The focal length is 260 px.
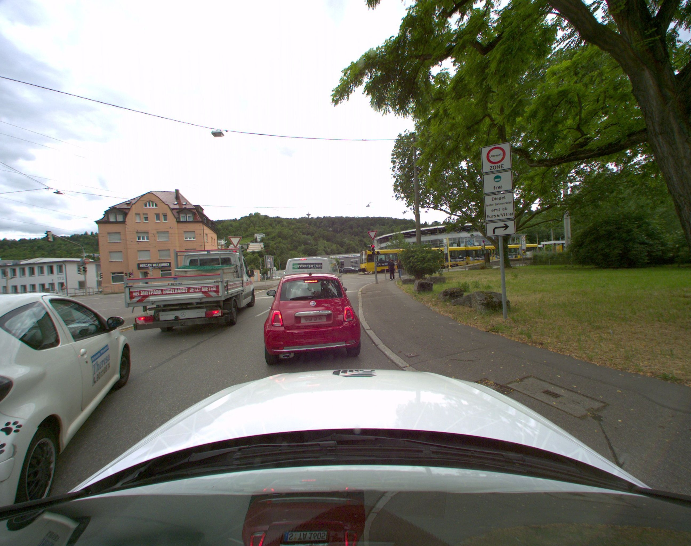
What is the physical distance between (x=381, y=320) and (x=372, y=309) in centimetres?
153

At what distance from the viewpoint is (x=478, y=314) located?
6460mm

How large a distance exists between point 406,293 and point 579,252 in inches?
695

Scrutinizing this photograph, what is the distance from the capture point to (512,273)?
17.9 metres

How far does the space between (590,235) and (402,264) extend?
15.1m

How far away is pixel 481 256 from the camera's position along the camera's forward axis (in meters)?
43.4

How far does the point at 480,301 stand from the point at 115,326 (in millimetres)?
7135

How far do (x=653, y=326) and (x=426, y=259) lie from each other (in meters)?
13.2

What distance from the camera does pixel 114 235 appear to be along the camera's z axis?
1713 inches

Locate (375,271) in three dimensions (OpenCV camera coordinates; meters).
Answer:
(3.66, -0.06, 37.24)

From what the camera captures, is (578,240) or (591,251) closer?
(591,251)

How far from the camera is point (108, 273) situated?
43.0 m

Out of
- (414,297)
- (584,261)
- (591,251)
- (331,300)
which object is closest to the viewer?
(331,300)

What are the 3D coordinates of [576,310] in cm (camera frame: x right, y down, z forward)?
(516, 89, 589)

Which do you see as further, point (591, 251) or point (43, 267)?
point (43, 267)

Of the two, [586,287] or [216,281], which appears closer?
[216,281]

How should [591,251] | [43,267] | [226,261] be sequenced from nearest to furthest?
1. [226,261]
2. [591,251]
3. [43,267]

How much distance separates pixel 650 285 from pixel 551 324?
21.7 feet

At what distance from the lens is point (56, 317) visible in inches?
88.6

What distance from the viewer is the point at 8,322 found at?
1.76 metres

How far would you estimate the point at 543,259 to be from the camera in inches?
1193

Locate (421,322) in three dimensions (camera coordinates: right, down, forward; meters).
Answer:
(1.79, 1.27, 6.54)

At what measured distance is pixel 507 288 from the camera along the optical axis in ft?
35.8
